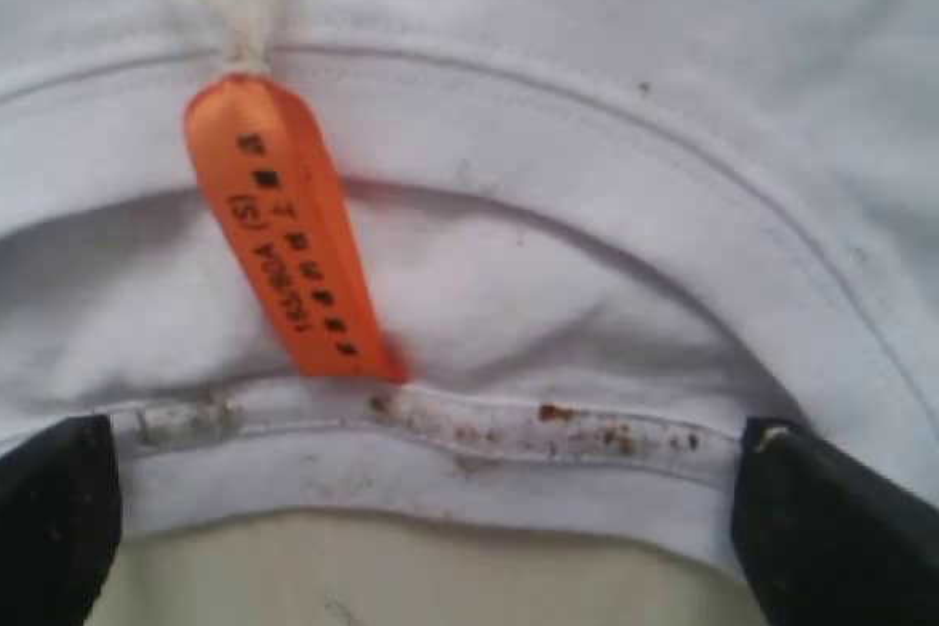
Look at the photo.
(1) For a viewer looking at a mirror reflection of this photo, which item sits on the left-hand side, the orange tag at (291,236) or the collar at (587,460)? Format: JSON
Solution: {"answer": "the collar"}
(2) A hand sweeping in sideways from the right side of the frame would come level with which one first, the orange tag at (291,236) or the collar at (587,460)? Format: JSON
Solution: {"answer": "the collar"}
